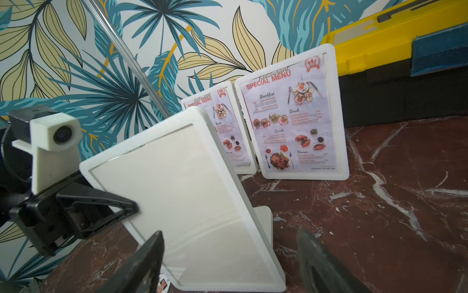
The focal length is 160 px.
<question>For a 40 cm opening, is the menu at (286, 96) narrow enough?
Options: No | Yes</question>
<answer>Yes</answer>
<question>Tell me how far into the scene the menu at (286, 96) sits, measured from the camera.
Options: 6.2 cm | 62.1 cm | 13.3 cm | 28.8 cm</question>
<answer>28.8 cm</answer>
